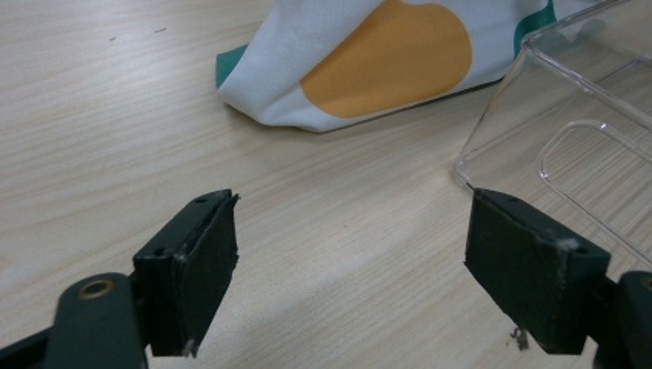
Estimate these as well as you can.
The depth of the spot at x=154, y=188 is 161 millimeters.
Behind the spot at x=206, y=283, at a greater camera distance, sits the spot at x=254, y=266, by 68 millimeters.
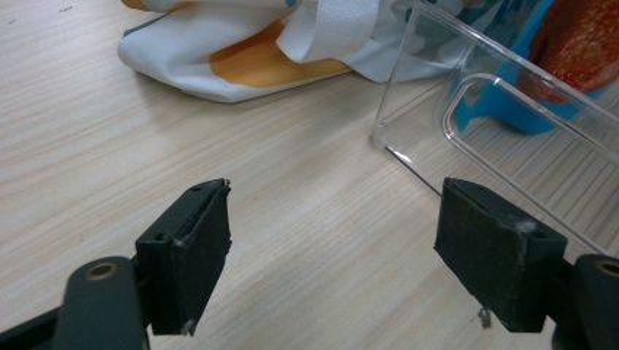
The depth of the spot at x=224, y=142 is 168 millimeters.
Behind the spot at x=178, y=238, at a greater camera distance, sits the spot at x=278, y=312, by 56 millimeters.
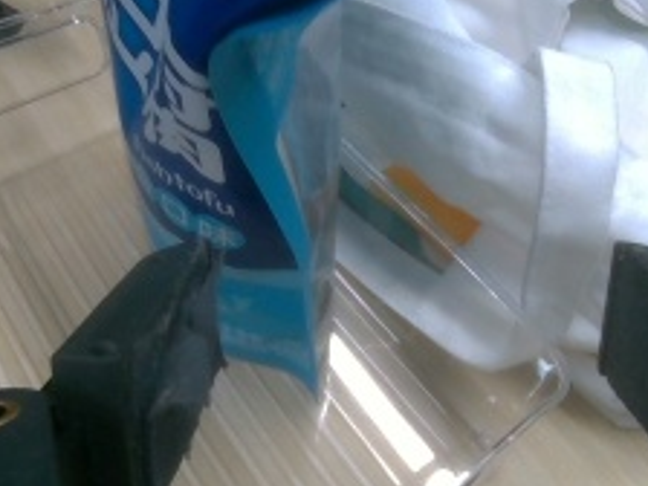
The depth of the spot at x=131, y=464 is 69 millimeters.
Behind the spot at x=279, y=406, at a greater camera distance, sits the spot at x=4, y=151, by 74 millimeters.
